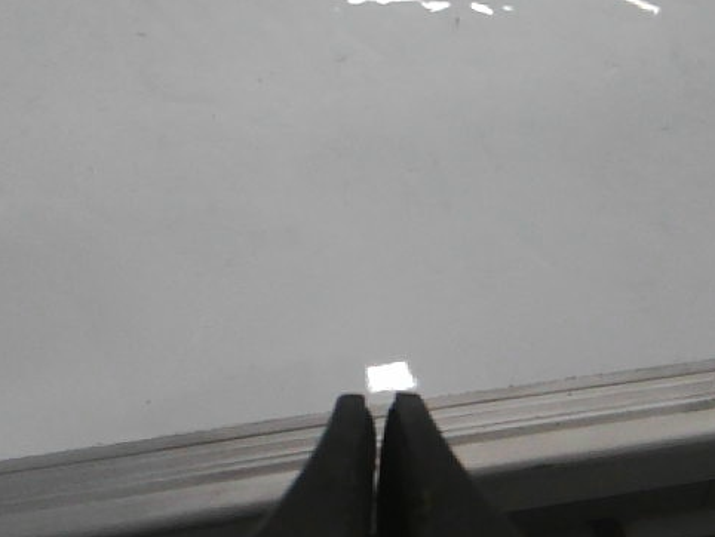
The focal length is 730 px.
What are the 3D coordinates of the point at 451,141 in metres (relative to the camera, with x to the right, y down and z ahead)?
(0.023, -0.032, 0.180)

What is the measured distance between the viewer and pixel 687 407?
175mm

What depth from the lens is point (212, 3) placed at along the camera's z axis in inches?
7.04

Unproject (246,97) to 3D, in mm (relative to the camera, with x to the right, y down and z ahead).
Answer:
(-27, -42, 178)

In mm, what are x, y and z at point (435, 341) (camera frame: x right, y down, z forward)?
(19, 18, 176)

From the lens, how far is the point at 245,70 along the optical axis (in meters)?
0.18

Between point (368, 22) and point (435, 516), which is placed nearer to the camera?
point (435, 516)

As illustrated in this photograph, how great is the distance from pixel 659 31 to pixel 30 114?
0.16 metres

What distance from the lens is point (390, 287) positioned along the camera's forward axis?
0.18 m

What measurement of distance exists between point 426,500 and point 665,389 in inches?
4.49

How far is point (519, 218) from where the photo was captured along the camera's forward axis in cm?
18.0

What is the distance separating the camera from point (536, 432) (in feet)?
0.57

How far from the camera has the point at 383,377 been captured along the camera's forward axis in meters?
0.17

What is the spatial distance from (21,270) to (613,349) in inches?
5.57

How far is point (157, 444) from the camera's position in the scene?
171 mm

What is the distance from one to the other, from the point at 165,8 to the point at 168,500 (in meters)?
0.12

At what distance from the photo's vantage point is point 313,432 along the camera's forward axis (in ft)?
0.56

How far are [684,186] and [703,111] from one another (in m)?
0.02

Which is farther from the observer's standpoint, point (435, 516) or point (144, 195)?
point (144, 195)
